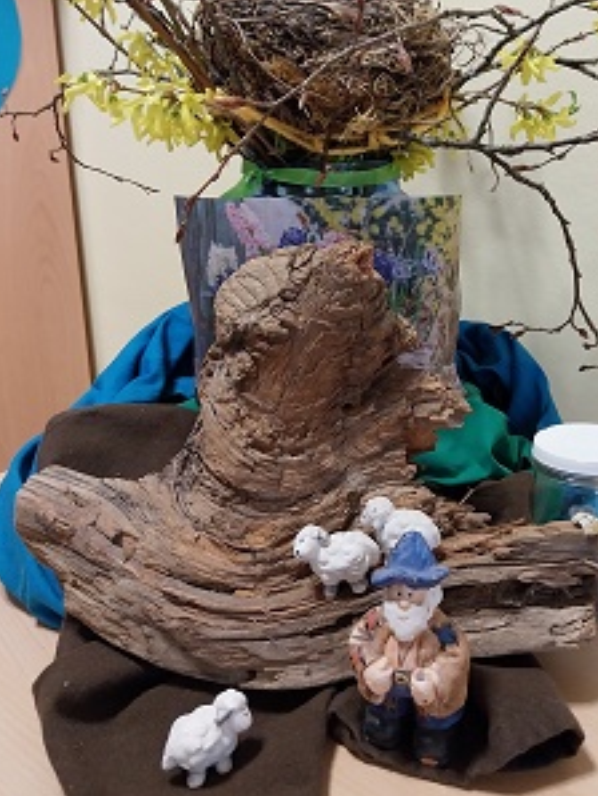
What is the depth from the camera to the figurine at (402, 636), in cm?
41.2
